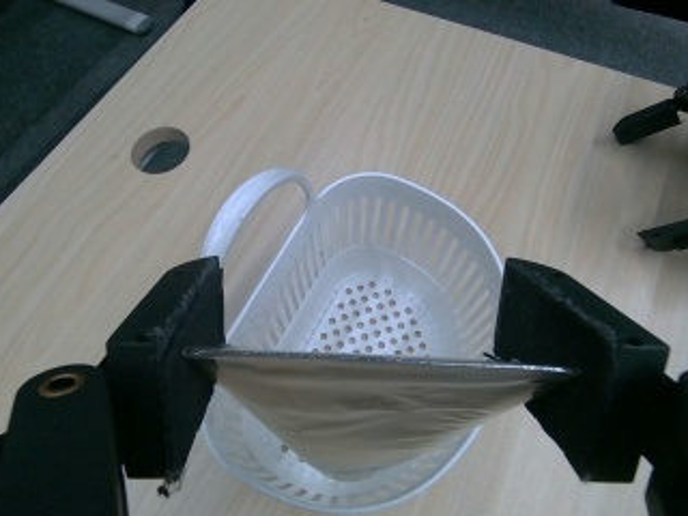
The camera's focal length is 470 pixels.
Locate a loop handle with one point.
252,203
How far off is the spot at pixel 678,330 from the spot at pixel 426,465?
about 22.3 cm
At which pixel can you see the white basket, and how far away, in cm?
381,259, 30.9 cm
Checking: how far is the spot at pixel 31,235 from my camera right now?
about 34.3 cm
